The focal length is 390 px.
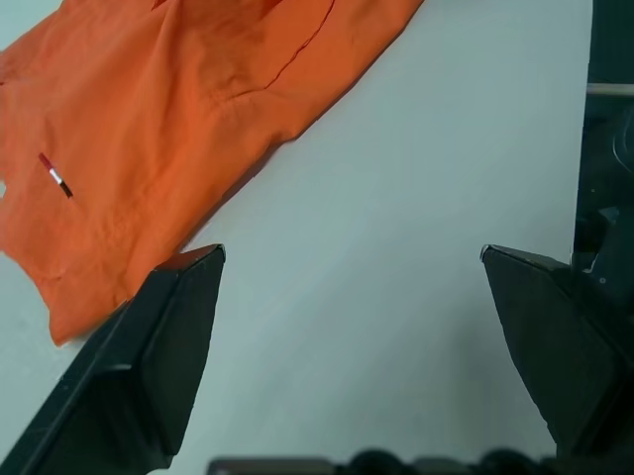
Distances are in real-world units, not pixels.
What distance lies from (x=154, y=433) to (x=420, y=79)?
204mm

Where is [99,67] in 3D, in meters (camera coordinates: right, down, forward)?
(-0.138, -0.110, 0.249)

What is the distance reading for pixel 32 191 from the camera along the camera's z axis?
23.7cm

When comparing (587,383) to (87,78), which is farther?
(87,78)

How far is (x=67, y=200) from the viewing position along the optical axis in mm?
222

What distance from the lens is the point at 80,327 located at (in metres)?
0.189

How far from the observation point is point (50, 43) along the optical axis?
0.309 metres

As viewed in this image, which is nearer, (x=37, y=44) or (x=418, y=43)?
(x=418, y=43)

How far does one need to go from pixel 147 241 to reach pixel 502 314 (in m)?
0.170

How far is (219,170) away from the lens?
0.198m

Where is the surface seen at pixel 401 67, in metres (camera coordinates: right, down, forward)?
(0.049, -0.095, 0.217)

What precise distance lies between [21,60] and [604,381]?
0.406 metres

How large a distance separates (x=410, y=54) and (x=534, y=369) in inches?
7.56

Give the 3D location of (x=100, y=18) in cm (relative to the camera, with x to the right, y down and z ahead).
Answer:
(-16.2, -16.7, 29.3)

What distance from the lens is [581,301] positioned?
6.7cm

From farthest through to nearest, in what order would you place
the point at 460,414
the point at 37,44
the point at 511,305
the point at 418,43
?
the point at 37,44
the point at 418,43
the point at 460,414
the point at 511,305

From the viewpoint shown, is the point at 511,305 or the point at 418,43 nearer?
the point at 511,305

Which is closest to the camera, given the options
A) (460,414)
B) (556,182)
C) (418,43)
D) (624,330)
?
(624,330)

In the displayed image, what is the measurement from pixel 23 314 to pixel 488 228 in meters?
0.237

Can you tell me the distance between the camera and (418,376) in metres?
0.138

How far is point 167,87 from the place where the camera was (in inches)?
8.72

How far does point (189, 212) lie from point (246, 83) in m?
0.083

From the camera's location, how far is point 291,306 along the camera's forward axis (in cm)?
16.9
